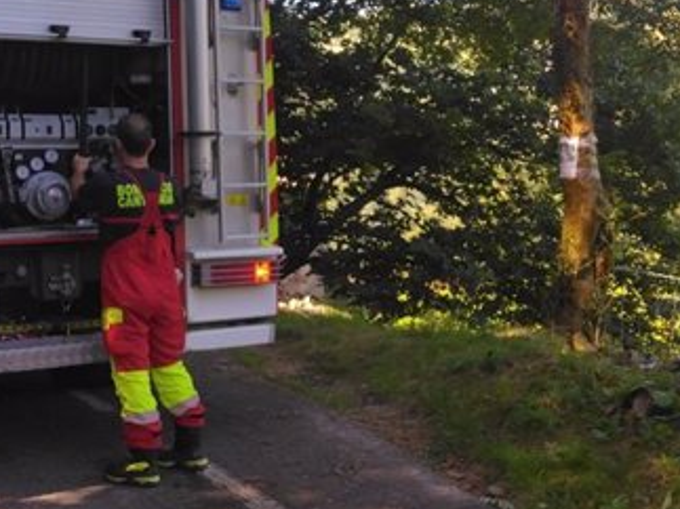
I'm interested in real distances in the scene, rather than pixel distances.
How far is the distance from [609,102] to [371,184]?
3.33 meters

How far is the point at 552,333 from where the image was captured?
350 inches

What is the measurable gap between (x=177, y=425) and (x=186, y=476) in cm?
26

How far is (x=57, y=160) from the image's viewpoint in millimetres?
6565

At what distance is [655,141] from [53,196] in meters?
10.0

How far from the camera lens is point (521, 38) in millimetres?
10731

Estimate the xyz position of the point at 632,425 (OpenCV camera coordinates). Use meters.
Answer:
(1.44, 0.84, 5.80)

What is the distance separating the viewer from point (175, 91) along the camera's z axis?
20.7ft

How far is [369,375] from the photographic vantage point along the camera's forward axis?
7.62 m

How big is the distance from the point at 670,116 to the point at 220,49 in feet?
30.5

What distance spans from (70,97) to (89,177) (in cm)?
117

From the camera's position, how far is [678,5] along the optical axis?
1140cm

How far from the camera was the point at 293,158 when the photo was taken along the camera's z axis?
12.8 m

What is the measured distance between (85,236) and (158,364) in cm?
86

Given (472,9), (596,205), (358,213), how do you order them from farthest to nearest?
1. (358,213)
2. (472,9)
3. (596,205)

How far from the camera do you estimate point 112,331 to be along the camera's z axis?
563 cm

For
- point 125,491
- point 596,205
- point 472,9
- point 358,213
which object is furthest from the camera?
point 358,213

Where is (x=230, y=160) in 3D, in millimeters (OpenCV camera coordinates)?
(-613, -525, 6435)

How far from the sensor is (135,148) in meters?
5.72

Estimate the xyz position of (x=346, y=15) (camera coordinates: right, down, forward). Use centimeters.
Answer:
(7, -266, 1279)

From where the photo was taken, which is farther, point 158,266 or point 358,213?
point 358,213

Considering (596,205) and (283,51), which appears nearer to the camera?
(596,205)

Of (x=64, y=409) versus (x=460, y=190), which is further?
(x=460, y=190)
